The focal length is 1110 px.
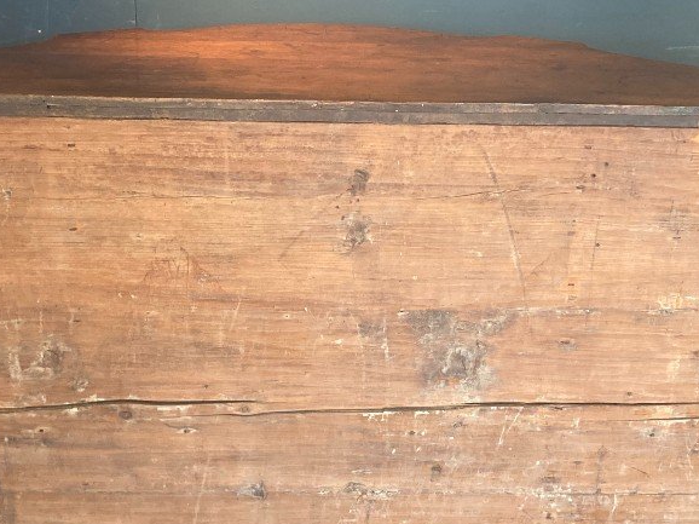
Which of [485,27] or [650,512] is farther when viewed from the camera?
[485,27]

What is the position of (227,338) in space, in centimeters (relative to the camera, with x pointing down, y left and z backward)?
(9, 15, -136)

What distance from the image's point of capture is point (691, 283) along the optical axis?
1.38 meters

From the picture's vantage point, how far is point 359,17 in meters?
1.83

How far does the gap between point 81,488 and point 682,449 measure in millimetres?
783

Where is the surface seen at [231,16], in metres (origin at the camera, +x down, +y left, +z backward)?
(-0.40, 0.19, -1.82)

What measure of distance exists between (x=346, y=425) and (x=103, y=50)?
619 mm

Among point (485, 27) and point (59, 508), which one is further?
point (485, 27)

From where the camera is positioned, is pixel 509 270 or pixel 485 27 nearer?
pixel 509 270

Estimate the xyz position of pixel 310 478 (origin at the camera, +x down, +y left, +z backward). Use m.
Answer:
(0.28, 0.05, -1.43)

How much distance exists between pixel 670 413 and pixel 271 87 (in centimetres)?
65

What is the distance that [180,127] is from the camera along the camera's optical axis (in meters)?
1.27

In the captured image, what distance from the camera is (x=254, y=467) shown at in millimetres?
1424

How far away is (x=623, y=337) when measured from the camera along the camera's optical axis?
4.58 ft

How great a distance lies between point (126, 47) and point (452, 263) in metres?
0.57

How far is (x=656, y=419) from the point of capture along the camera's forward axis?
56.6 inches

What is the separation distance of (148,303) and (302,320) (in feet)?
0.62

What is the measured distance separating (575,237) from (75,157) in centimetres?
59

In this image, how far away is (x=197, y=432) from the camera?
1404 mm

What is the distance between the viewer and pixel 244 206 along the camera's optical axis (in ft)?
4.27

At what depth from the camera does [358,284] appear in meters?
1.34
